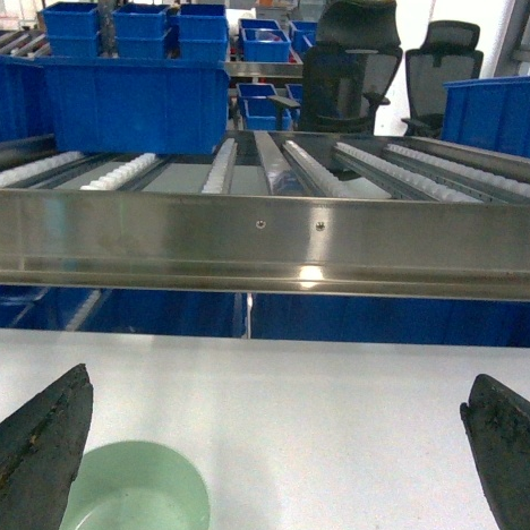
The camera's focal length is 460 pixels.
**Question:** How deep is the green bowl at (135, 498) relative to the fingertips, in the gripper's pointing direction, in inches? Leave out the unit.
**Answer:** 5.6

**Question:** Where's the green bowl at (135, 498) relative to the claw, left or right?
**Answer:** left

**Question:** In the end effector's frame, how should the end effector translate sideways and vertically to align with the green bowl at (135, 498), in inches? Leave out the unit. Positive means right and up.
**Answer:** (-3.7, -10.0)

